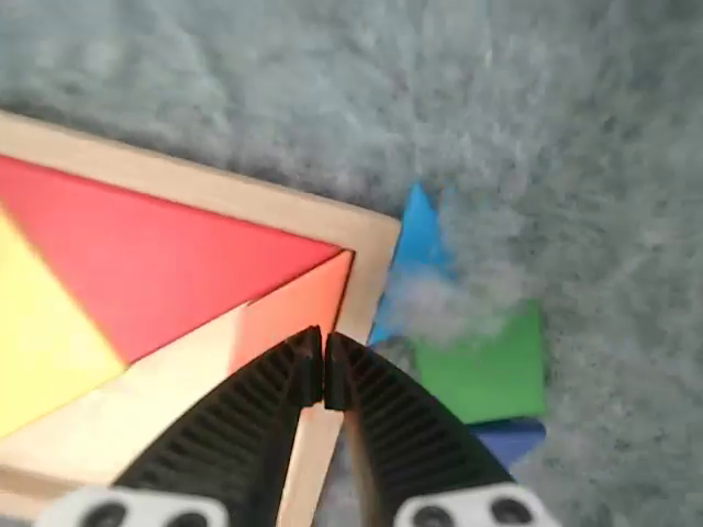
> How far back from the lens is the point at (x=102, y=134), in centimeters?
13.5 cm
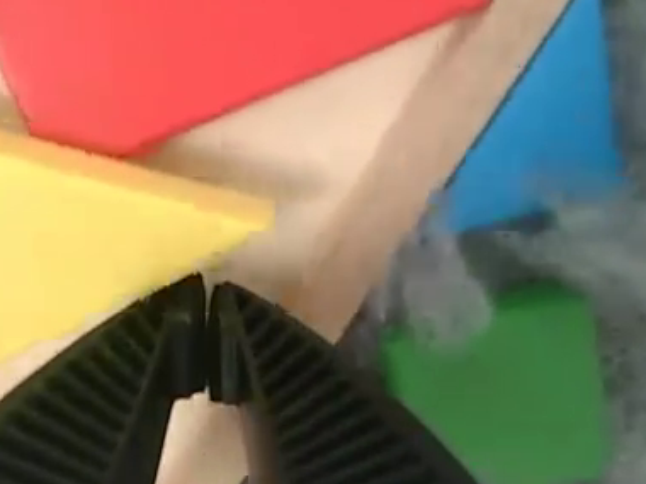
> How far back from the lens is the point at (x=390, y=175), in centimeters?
12.2 cm
